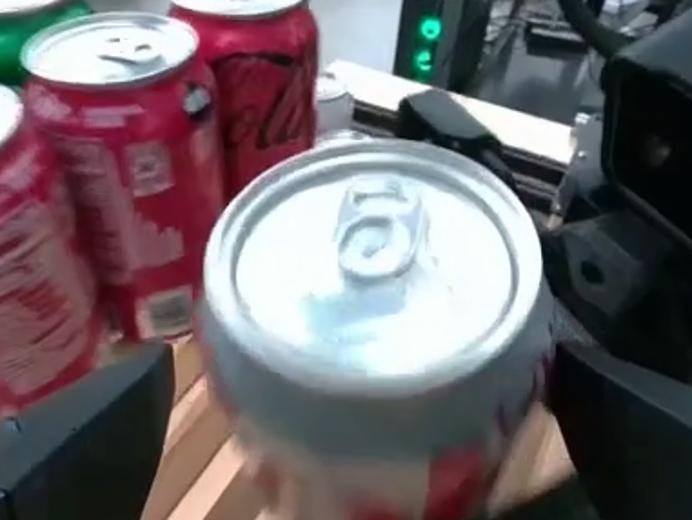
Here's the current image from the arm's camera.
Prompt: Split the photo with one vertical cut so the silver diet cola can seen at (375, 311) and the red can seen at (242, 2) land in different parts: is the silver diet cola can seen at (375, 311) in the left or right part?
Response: right

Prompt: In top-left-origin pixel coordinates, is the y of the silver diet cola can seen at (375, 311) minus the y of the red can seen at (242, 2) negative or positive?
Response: positive

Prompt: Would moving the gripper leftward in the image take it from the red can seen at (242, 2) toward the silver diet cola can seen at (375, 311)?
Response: no

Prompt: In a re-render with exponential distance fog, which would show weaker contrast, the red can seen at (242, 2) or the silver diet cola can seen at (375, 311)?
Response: the red can

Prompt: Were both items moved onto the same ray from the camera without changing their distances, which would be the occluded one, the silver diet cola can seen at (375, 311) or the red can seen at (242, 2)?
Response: the red can

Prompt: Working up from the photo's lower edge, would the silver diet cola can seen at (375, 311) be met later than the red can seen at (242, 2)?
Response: no

